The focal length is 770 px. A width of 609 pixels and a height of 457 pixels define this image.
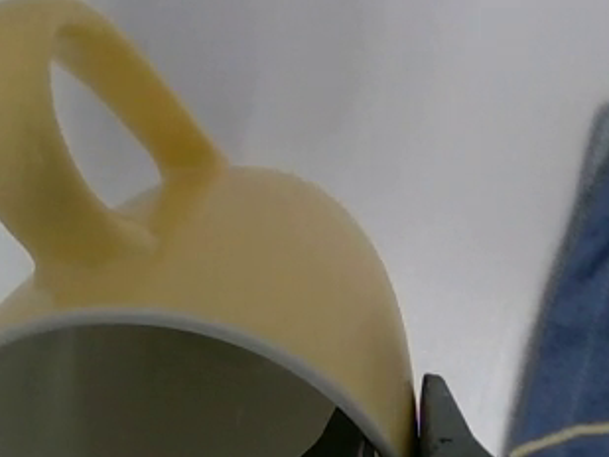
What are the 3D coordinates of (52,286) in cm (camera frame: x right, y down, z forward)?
(-3.6, 0.9, 11.7)

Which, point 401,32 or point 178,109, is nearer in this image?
point 178,109

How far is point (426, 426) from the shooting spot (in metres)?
0.111

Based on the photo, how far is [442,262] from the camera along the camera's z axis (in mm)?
292

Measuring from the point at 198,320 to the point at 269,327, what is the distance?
0.010 m

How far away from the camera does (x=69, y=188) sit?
4.52 inches

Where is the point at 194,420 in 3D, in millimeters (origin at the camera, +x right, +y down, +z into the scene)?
(-25, 43, 175)

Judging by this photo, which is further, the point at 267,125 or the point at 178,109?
the point at 267,125

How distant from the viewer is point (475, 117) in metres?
0.286

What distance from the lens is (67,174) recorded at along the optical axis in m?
0.114

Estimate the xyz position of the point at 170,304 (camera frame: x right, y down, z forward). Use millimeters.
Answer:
(-19, 11, 112)

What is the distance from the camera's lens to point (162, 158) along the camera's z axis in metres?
0.180

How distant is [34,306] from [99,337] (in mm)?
54

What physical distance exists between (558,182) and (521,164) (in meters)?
0.017

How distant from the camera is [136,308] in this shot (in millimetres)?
110

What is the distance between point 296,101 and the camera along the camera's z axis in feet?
0.930

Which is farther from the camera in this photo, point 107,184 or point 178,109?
point 107,184

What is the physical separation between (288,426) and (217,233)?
53mm

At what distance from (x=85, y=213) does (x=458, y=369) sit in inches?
8.31

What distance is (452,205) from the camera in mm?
289

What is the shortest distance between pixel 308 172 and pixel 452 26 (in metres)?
0.074
